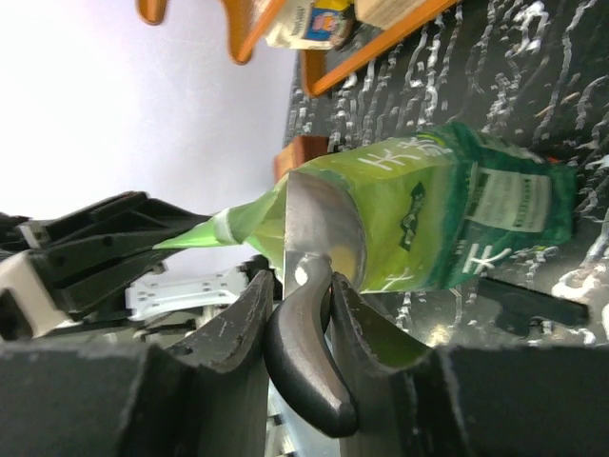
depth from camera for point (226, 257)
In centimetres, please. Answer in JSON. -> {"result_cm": 101.5}
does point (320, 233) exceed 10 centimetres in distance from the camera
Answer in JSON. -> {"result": true}
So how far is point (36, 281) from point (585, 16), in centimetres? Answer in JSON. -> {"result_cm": 45.7}
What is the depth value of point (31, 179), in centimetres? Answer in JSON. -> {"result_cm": 74.1}
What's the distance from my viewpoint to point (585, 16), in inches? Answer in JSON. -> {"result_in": 11.5}
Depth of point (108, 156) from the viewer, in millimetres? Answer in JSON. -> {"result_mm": 775}
